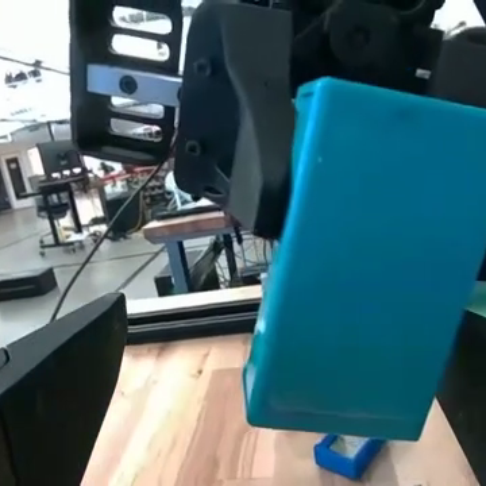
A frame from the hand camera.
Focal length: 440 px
what in-plane offset gets the end effector aligned with the blue block at 405,157 in the wrist cam view
A rough figure will do.
Answer: 2 centimetres to the right; 5 centimetres up.
